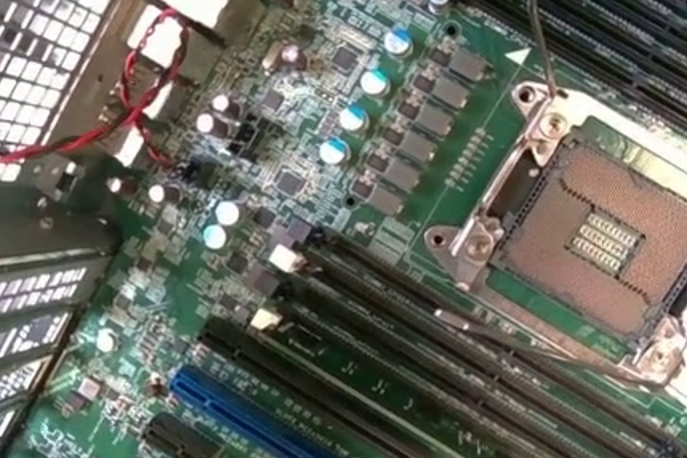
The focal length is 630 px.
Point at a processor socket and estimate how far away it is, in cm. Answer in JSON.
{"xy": [601, 237], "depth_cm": 21.1}
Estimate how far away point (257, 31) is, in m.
0.217
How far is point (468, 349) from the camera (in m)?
0.216
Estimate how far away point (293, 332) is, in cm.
20.3
